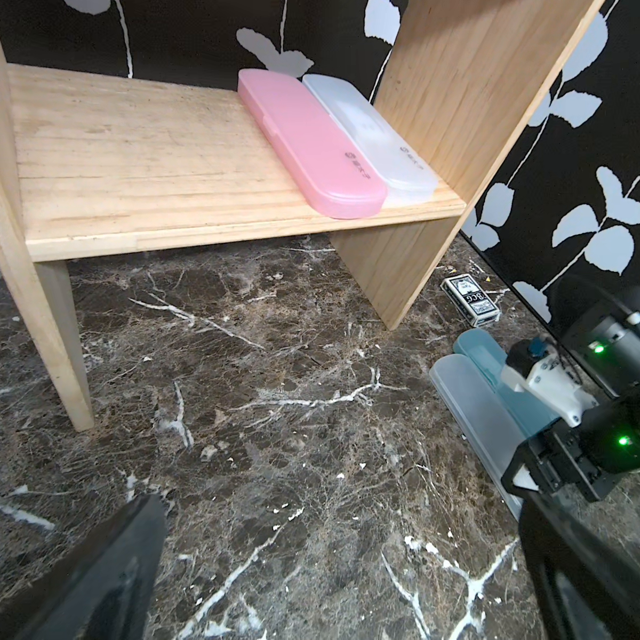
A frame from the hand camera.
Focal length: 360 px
Starting from the current fingertip position, how should the arm move in the gripper frame to reach the pink case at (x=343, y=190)?
Answer:
left 0.3 centimeters; up 3.9 centimeters; forward 23.6 centimeters
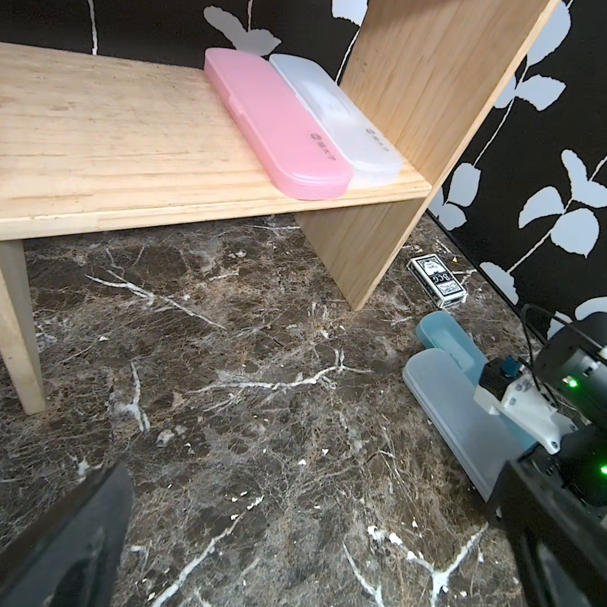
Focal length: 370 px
Starting from the current fingertip position, how should the arm move in the gripper frame to reach the pink case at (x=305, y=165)?
Answer:
left 1.2 centimeters; up 2.3 centimeters; forward 24.7 centimeters
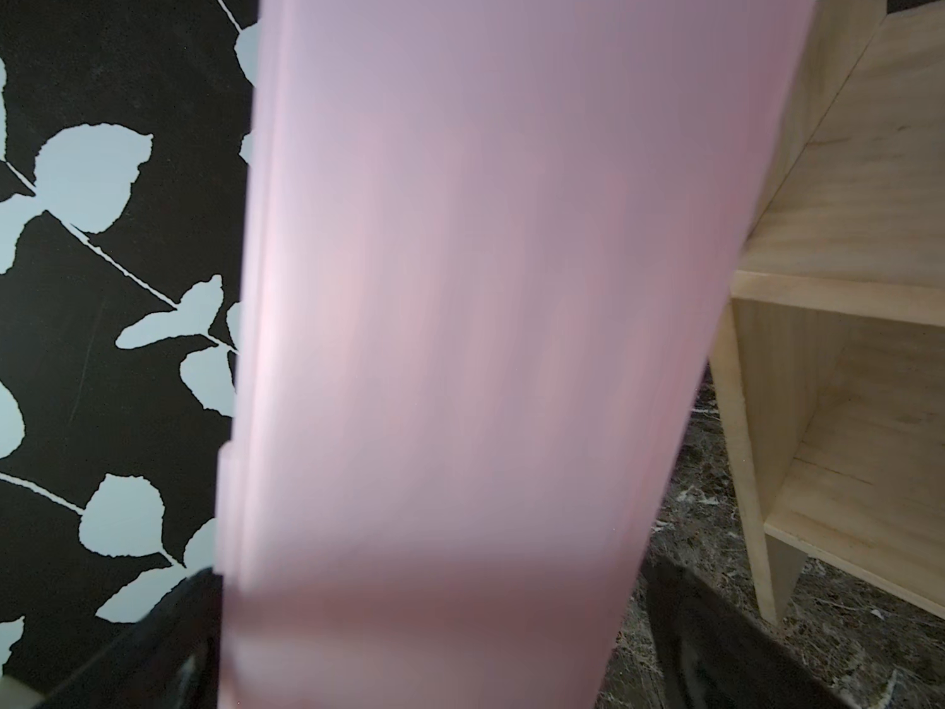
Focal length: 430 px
Starting from the current fingertip position, how should the arm move in the gripper frame to reach the pink case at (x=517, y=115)?
Answer:
right 1.1 centimeters; up 8.8 centimeters; forward 0.6 centimeters
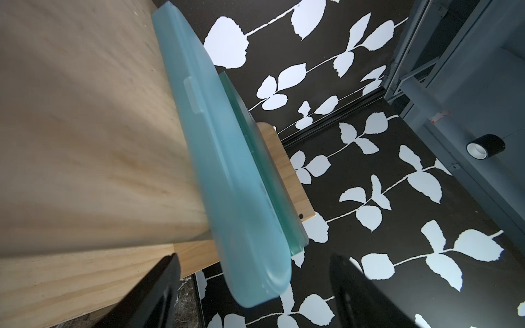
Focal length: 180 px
Starting from the current fingertip position, how should the arm move in the gripper frame to reach the light blue case at (x=245, y=226)?
Answer:
left 0.6 centimeters; up 2.0 centimeters; forward 0.5 centimeters
